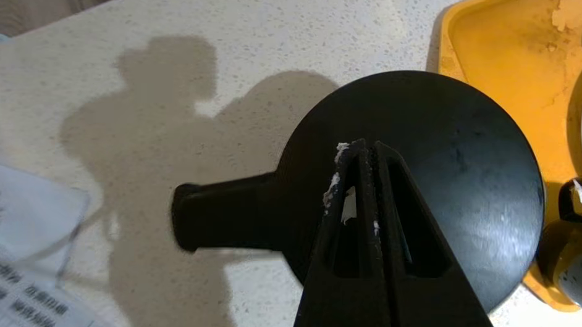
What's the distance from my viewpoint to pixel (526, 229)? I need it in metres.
0.159
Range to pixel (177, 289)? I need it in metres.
0.372
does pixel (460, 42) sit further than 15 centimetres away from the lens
yes
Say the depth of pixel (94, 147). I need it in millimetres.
374
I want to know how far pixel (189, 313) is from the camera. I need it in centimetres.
37.1
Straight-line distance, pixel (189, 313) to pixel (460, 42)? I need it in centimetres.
35.4
